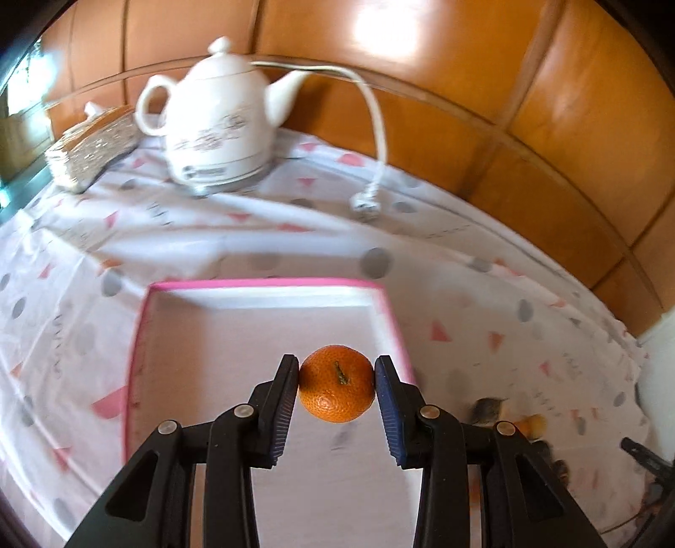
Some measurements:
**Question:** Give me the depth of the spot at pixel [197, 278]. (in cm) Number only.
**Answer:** 20.9

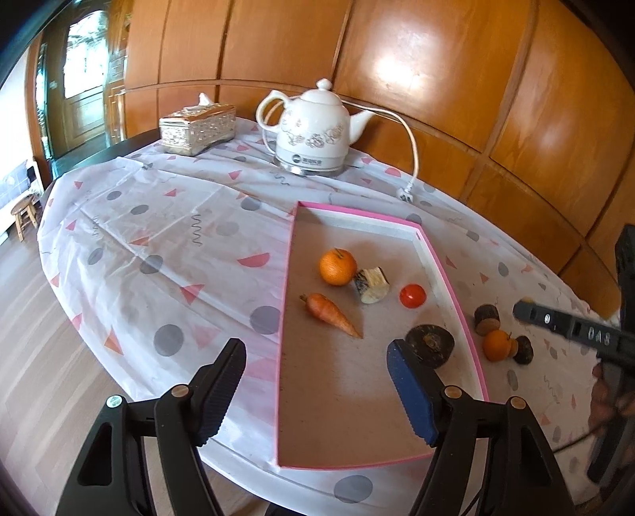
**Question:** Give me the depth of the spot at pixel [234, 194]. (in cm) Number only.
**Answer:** 34.8

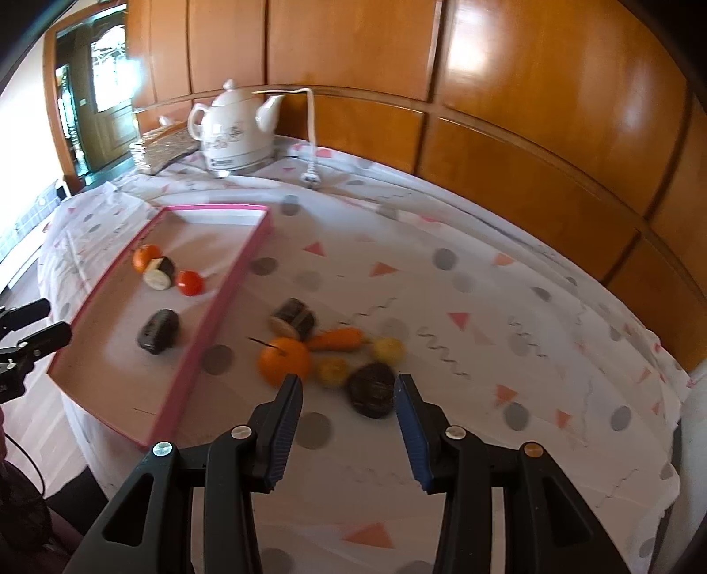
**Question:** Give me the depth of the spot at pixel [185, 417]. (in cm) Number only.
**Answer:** 18.4

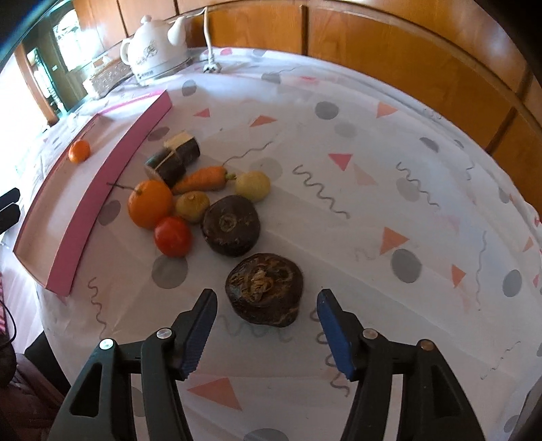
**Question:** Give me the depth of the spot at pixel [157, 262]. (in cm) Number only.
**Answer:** 14.8

